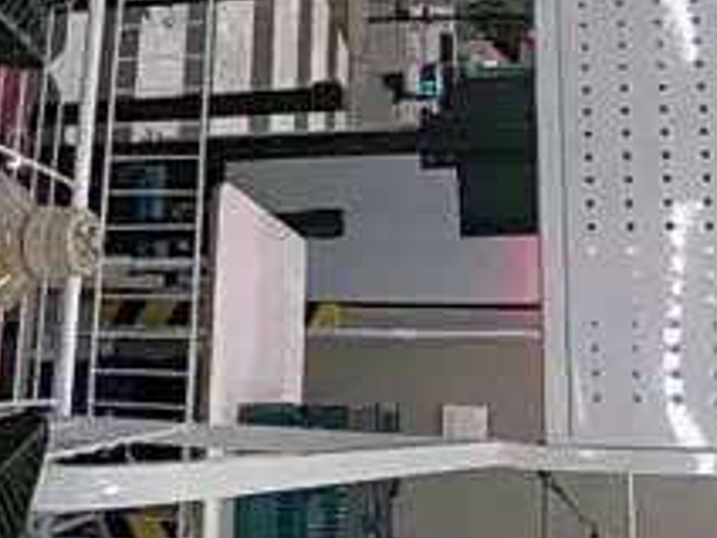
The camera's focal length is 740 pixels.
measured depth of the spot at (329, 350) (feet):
7.1
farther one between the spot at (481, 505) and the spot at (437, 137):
spot at (481, 505)
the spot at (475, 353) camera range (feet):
6.8
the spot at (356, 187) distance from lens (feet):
7.3
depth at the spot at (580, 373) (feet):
1.5
